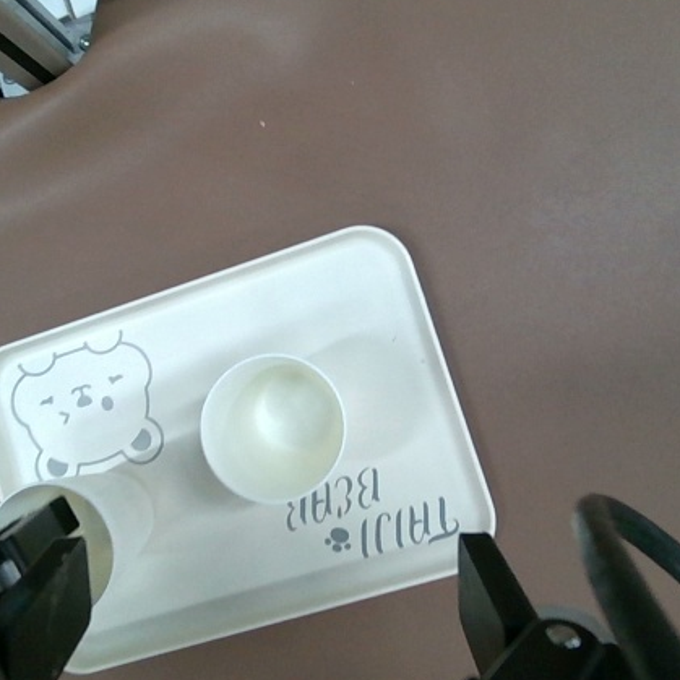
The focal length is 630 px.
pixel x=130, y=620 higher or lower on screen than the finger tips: lower
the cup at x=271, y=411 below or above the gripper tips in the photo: above
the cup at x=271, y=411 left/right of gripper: left
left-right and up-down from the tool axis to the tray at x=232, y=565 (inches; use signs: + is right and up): [-1.5, -5.1]
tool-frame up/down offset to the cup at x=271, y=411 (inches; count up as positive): -1.2
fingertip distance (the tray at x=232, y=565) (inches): 10.4
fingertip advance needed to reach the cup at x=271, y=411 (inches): 9.4
